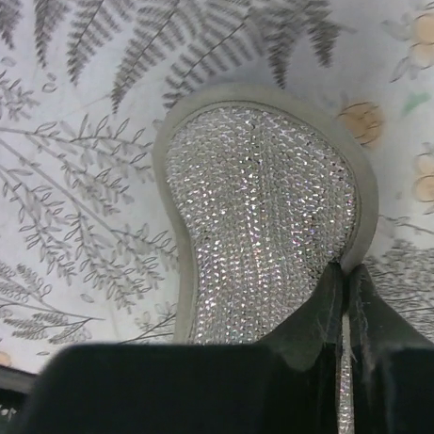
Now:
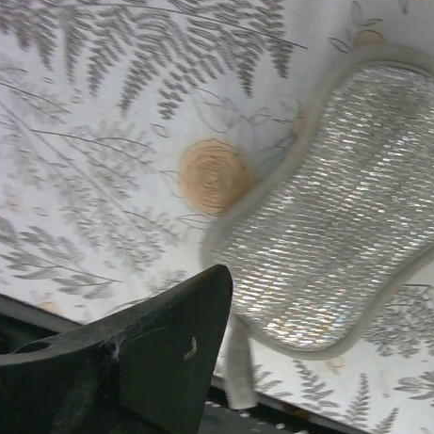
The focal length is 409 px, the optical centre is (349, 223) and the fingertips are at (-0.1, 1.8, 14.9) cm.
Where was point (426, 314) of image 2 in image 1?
out of view
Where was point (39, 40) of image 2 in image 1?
out of view
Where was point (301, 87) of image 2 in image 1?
[347, 77]
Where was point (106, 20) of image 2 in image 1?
out of view
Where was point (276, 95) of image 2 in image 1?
[316, 87]
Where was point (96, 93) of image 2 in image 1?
[77, 80]
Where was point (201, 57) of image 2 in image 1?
[223, 39]
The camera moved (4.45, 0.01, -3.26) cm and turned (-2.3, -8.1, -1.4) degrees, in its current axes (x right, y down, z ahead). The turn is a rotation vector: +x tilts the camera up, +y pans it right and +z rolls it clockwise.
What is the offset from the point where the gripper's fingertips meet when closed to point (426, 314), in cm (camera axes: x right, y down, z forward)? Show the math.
Match in image 1: out of view, so can't triangulate
Estimated depth ~ 20.8 cm
Right of the camera = (x - centre x) * depth / focal length = (426 - 349) * 20.8 / 409 = 3.9 cm
Down from the camera = (y - centre y) * depth / focal length = (314 - 223) * 20.8 / 409 = 4.6 cm
Offset = (right, down, depth) - fingertips = (3.9, 4.6, 20.8) - (-0.1, 1.8, 14.9) = (4.0, 2.8, 5.9) cm
Would closing now pinch that exact spot? no
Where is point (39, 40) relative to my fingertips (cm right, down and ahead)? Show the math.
Match in image 1: out of view, so can't triangulate
Estimated depth ~ 19.7 cm
Right of the camera ~ -15.2 cm
Down from the camera ~ -9.0 cm
Offset = (right, down, depth) - fingertips = (-15.2, -9.0, 19.7) - (-0.1, 1.8, 14.9) = (-15.1, -10.8, 4.8) cm
Would closing now pinch that exact spot? no
